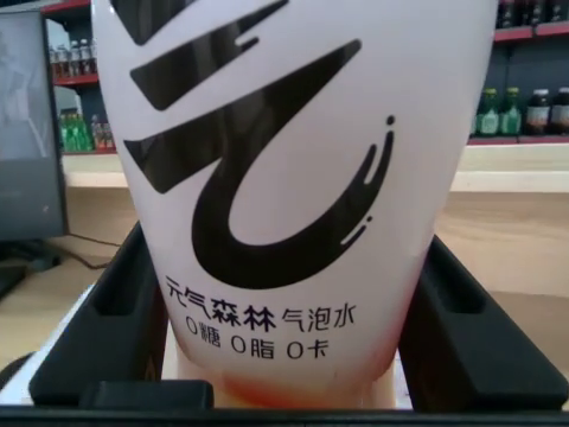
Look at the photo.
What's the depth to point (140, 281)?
About 8.8 centimetres

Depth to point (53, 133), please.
About 45.5 centimetres

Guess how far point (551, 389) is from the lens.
About 6.8 centimetres

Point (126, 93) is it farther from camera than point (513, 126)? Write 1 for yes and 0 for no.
0

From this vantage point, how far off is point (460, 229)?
About 49.2 centimetres

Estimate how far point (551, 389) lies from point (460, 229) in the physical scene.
About 45.6 centimetres

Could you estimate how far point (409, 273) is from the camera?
About 7.9 centimetres

